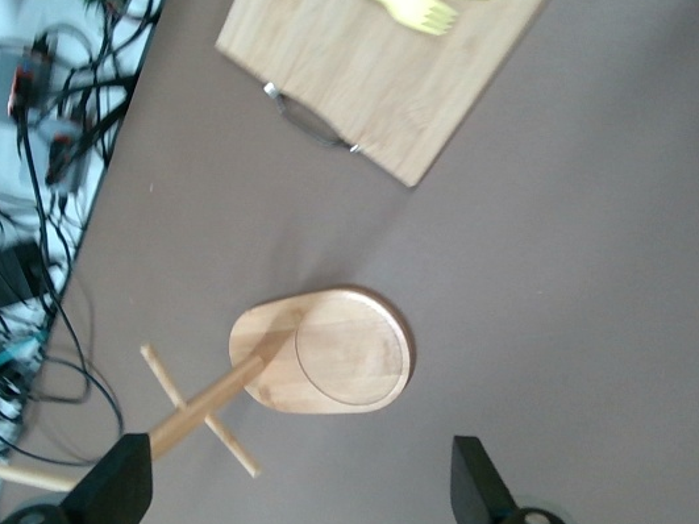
The surface at x=295, y=98 appears at a camera distance of 48.0 cm.
Looking through the camera, the peg stand at pixel x=304, y=373 is about 56.0 cm away.
Measured from the camera, the surface at x=541, y=279 is 45.3 cm away.
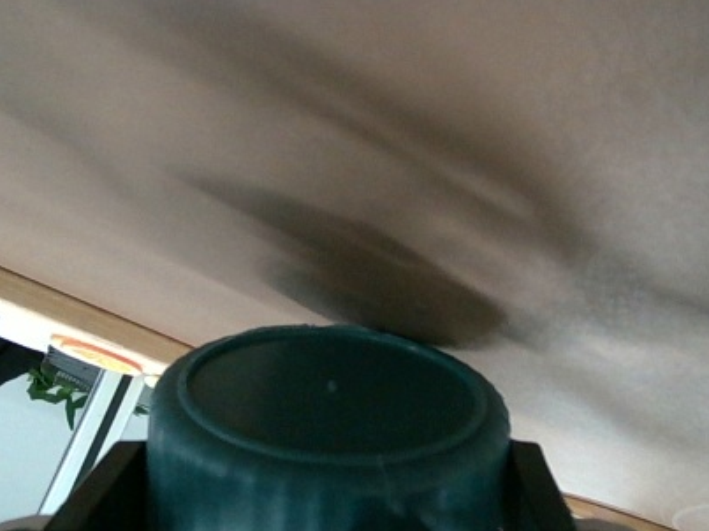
The cup at pixel x=317, y=477 appears at a camera distance of 11.5 cm.
Looking through the camera, the table at pixel x=502, y=13 is about 6.4 cm away.
Measured from the camera, the surface at x=581, y=248 is 10.5 cm away.
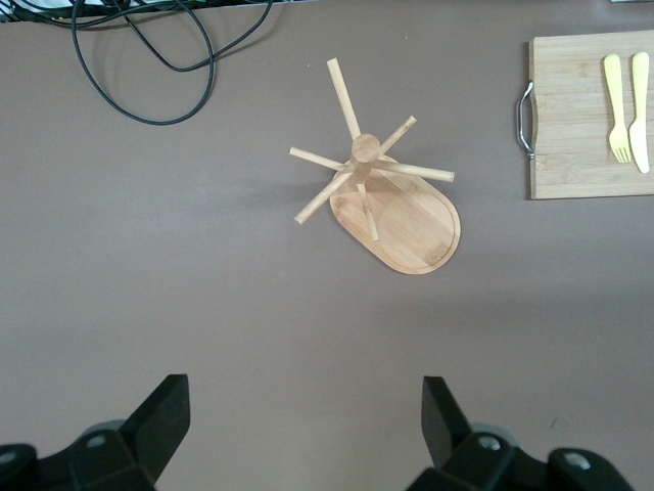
The toppled wooden peg stand at pixel x=409, y=215 appears at a camera distance of 61.3 cm.
Looking through the camera, the surface at x=533, y=345 is about 62.8 cm away.
Measured from the camera, the surface at x=355, y=82 is 61.5 cm away.
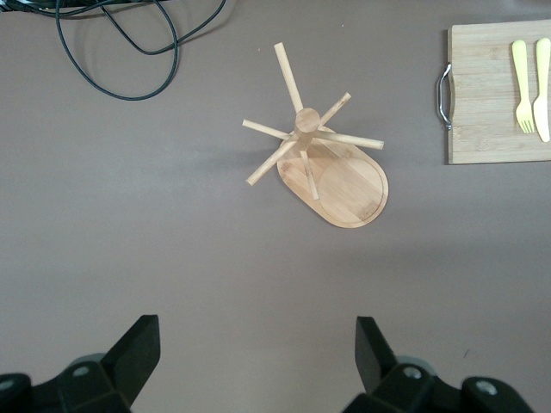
The wooden peg stand at pixel x=324, y=168 appears at a camera distance of 60.6 cm.
Looking through the camera, the surface at x=105, y=346 is about 65.3 cm away.
Measured from the camera, the surface at x=234, y=318 is 64.2 cm away.
